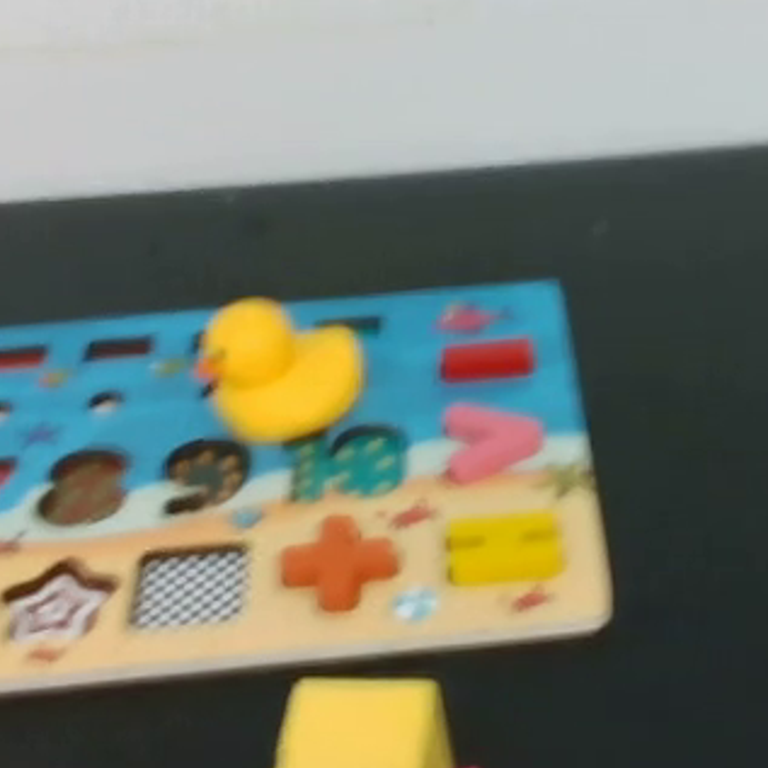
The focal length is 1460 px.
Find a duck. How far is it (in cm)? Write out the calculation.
Pixel: (287, 384)
Endpoints: (281, 308), (281, 439)
Size in pixels = 439 - 308 = 131 px
Real size ≈ 3.7 cm
Depth = focal length × real size / size in pixels = 1460 × 3.7 / 131 = 41.2 cm
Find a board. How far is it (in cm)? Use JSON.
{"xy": [112, 541], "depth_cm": 40.3}
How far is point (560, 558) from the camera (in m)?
0.384
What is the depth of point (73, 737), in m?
0.357
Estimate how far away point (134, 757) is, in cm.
35.1
